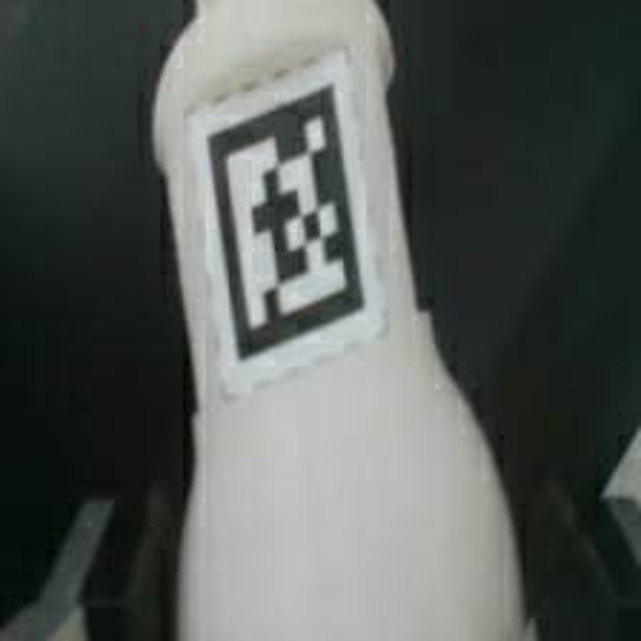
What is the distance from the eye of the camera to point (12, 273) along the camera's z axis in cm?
10.9

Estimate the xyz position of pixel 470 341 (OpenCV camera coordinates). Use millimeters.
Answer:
(36, 4, 112)

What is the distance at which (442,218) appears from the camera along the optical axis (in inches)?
4.33

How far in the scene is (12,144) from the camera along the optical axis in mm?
107

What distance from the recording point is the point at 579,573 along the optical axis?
0.251 ft

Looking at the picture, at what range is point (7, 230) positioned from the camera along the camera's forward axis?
108 mm

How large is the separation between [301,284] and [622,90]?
9.1cm

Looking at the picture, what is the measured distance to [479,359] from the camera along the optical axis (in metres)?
0.112

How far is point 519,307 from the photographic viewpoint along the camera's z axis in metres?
0.112

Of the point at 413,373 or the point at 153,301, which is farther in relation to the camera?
the point at 153,301

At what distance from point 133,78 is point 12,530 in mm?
70

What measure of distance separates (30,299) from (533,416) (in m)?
0.124

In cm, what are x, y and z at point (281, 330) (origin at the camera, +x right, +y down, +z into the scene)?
(-0.6, 0.1, 6.2)

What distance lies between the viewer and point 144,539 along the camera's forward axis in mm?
79

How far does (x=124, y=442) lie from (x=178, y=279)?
26 millimetres

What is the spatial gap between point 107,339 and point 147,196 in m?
0.022

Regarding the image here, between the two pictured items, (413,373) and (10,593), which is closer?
(413,373)

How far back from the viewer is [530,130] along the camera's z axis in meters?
0.109

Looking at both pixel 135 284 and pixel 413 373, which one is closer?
pixel 413 373

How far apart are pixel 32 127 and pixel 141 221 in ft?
0.092

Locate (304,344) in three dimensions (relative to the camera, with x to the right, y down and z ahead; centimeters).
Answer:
(-0.3, 0.2, 6.3)
